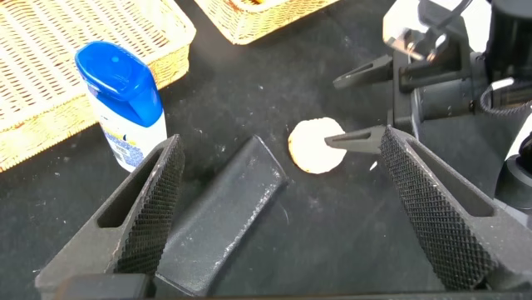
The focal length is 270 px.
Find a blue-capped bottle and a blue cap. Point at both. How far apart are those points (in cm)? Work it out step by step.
Blue-capped bottle: pixel (125, 98), depth ≈ 16.5 cm
Blue cap: pixel (117, 76), depth ≈ 16.3 cm
Difference in the image plane ≈ 1.4 cm
Depth difference = 16.5 - 16.3 = 0.2 cm
Straight-line distance = √(difference in the image plane² + depth difference²) = √(1.4² + 0.2²) = 1.4 cm
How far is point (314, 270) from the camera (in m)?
0.322
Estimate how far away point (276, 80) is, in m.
0.414
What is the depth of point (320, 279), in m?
0.320
